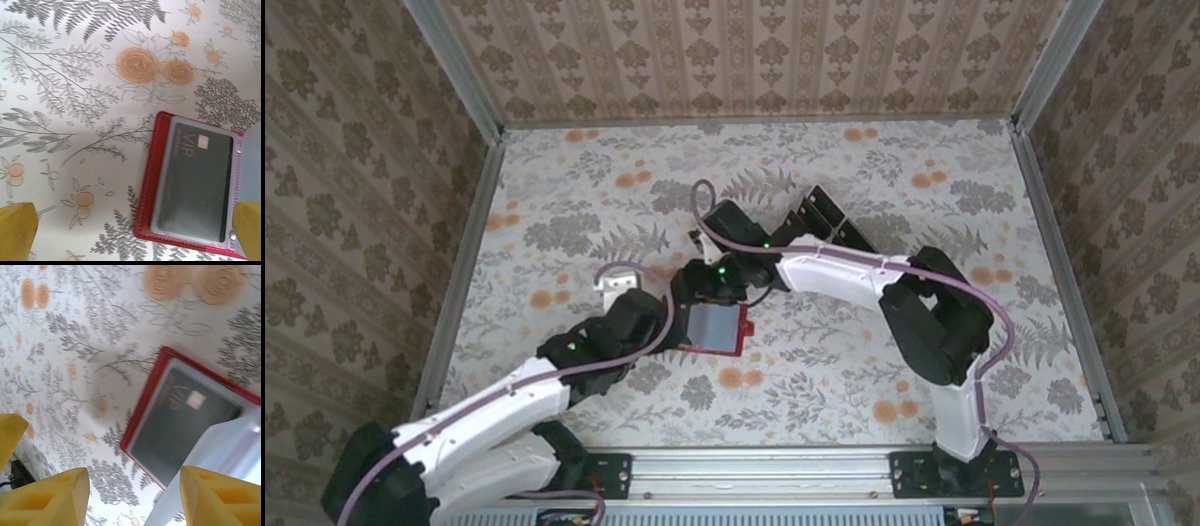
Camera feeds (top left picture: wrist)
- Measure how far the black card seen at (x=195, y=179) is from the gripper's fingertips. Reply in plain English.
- The gap between the jaw tips and the black card seen at (x=195, y=179) is about 8.9cm.
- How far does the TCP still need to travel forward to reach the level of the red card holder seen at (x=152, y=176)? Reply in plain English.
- Counting only the direction the gripper points, the red card holder seen at (x=152, y=176) is ahead of the jaw tips by 7.1cm.
